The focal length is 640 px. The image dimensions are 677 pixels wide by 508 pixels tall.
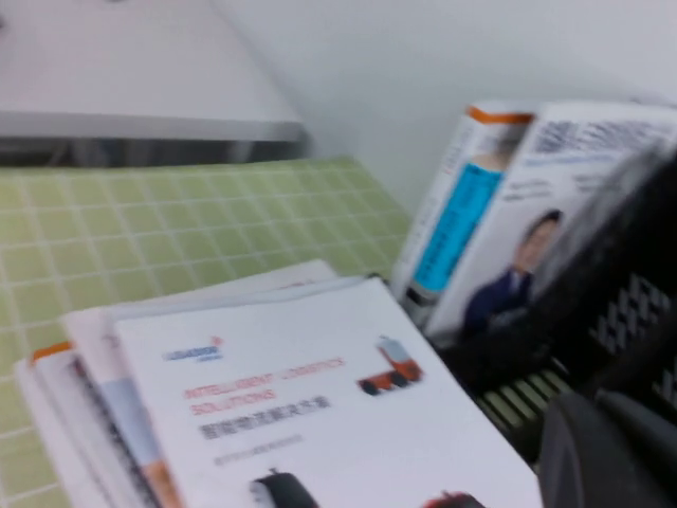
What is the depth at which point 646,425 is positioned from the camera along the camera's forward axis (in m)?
0.10

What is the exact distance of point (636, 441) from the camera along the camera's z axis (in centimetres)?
9.3

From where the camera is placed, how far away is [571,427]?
98mm

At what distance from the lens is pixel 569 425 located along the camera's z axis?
0.10m

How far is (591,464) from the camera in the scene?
0.09 m

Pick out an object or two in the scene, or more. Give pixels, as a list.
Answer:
- dark suit [508,292]

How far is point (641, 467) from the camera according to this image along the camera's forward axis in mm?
87
